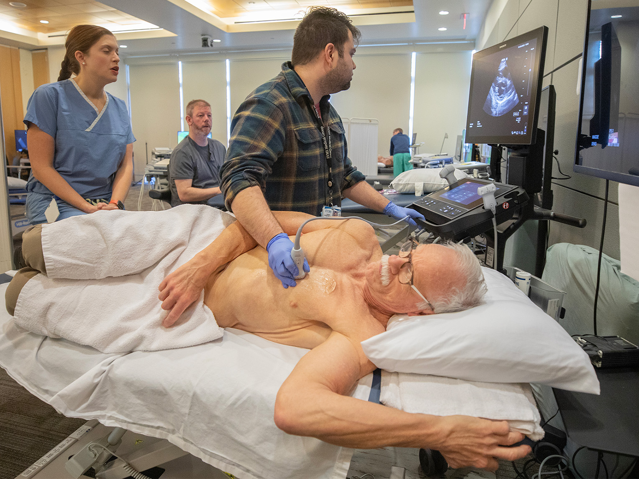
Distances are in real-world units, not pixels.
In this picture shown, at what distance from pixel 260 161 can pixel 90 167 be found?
994 mm

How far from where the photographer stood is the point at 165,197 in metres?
3.69

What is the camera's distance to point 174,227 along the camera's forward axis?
145cm

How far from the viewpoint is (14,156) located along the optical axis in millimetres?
9277

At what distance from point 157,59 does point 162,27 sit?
2803 mm

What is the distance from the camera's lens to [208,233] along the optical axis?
1.49 meters

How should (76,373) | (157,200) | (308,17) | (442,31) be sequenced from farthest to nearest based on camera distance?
(442,31), (157,200), (308,17), (76,373)

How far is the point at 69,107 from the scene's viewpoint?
6.15ft

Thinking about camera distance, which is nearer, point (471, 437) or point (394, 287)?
point (471, 437)

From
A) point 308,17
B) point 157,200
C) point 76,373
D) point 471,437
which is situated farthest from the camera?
point 157,200

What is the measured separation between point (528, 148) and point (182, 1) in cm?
637

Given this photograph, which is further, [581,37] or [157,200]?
[157,200]

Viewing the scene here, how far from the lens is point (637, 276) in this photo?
2.88 ft

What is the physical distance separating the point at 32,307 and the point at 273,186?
0.86 metres

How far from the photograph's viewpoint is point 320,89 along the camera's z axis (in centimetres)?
163

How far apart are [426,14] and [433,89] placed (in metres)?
2.45

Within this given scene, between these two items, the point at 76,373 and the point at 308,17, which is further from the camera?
the point at 308,17

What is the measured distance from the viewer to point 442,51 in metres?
8.94

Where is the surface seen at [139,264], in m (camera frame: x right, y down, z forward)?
(-0.56, 0.08, 1.36)

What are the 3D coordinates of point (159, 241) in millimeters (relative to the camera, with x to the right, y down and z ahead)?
(-513, 5, 1396)

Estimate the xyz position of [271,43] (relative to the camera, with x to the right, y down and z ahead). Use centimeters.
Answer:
(-99, -403, 907)

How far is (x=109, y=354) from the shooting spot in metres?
1.22

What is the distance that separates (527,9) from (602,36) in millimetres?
2487
